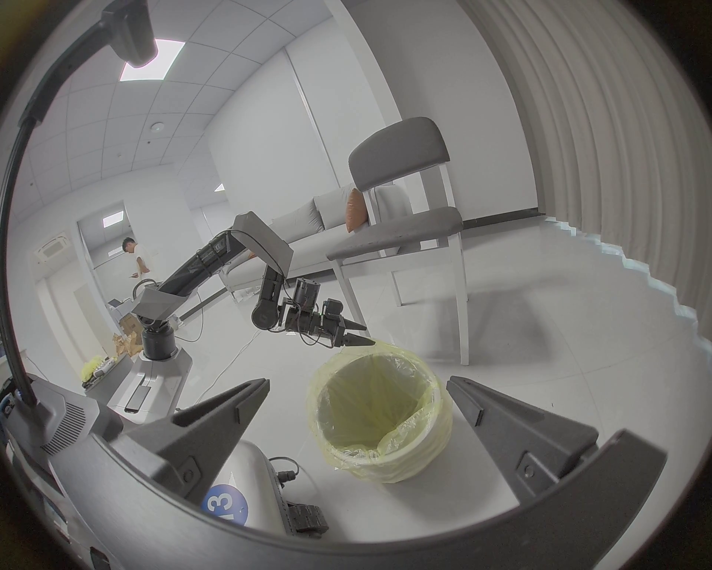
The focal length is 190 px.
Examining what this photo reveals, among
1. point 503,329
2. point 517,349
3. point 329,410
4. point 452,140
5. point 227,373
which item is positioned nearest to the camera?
point 329,410

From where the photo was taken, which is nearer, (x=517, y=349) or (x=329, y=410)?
(x=329, y=410)

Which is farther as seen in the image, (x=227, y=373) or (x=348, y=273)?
(x=227, y=373)

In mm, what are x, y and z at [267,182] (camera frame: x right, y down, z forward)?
(-1229, -1463, 2387)

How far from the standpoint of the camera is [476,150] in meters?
1.349

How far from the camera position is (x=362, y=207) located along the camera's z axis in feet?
4.172

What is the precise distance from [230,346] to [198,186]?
5.479 metres

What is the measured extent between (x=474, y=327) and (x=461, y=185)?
1545 mm

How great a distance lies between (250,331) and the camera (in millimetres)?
1357

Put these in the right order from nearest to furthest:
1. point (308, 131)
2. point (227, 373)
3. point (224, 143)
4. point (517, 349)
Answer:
1. point (517, 349)
2. point (227, 373)
3. point (308, 131)
4. point (224, 143)

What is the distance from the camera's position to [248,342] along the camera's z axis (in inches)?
47.30

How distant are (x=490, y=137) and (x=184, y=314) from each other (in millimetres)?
5071

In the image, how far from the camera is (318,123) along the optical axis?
178.4cm

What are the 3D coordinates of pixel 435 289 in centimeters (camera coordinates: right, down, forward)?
(44.7, 2.0, 99.8)

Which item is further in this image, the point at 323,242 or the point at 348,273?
the point at 323,242

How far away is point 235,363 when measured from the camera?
1004 mm

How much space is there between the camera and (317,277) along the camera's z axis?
202.2 centimetres

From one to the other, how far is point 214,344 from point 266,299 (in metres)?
1.538

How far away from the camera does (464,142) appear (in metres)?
1.358

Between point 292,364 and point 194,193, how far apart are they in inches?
249.62

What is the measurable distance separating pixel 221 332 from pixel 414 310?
169.9 cm

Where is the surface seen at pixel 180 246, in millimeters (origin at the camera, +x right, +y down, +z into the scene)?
(-3206, -725, 2749)

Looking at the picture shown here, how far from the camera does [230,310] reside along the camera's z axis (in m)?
2.169
